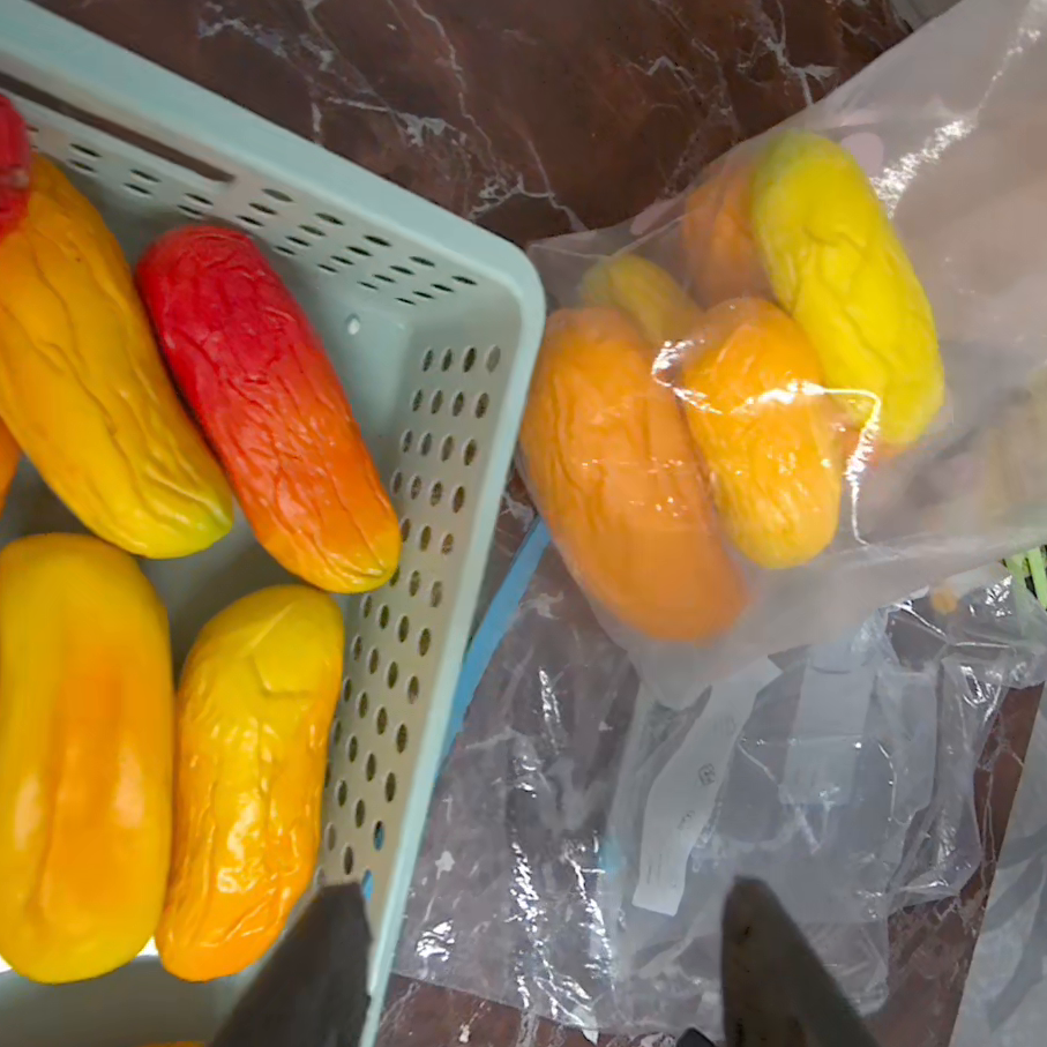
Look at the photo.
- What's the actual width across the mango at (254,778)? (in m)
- About 0.045m, judging by the image.
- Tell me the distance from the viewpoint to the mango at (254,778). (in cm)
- Its depth is about 24.0cm.
